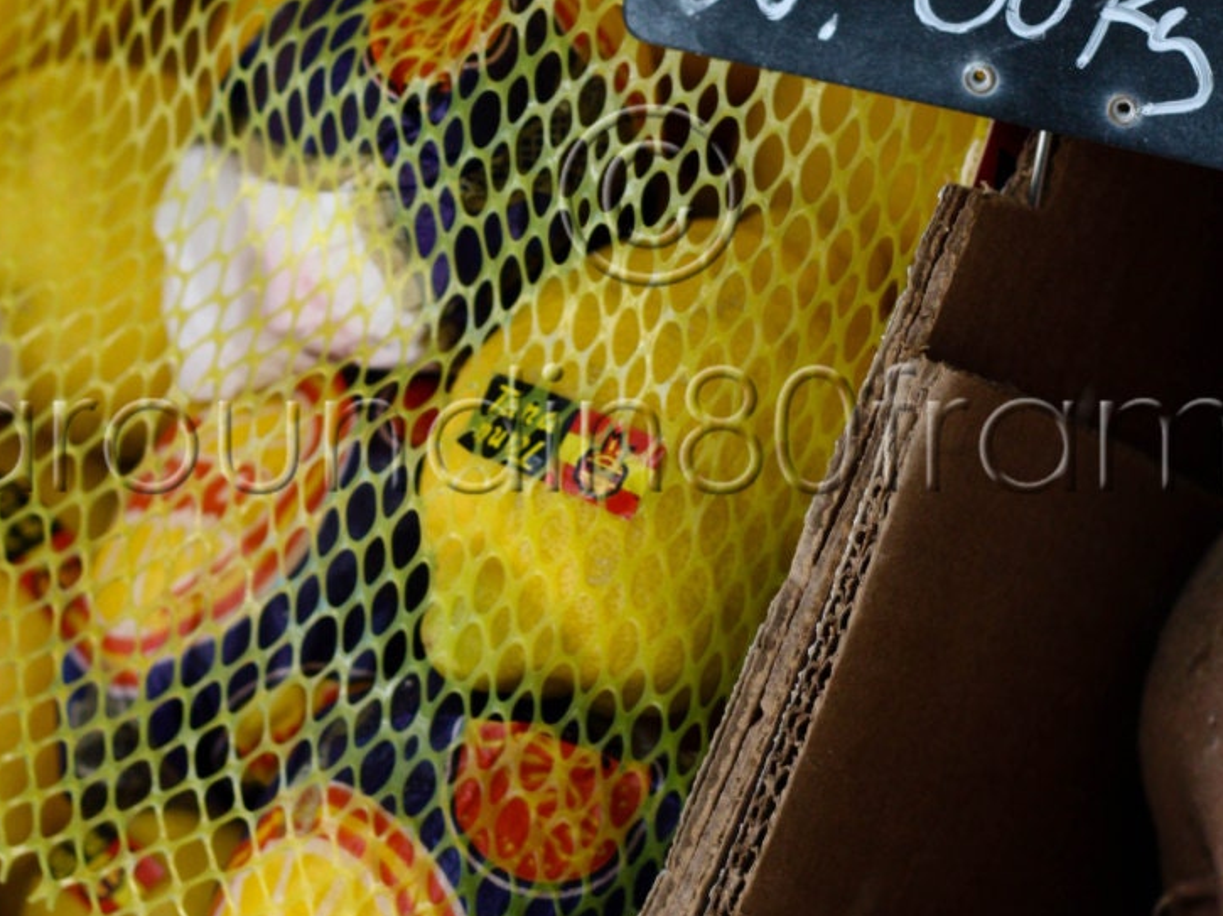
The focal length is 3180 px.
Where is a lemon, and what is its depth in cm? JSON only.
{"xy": [611, 481], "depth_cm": 43.9}
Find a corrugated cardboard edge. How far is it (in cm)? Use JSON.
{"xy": [705, 845], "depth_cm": 41.3}
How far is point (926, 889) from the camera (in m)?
0.438
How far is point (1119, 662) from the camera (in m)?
0.459
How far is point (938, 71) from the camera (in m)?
0.395
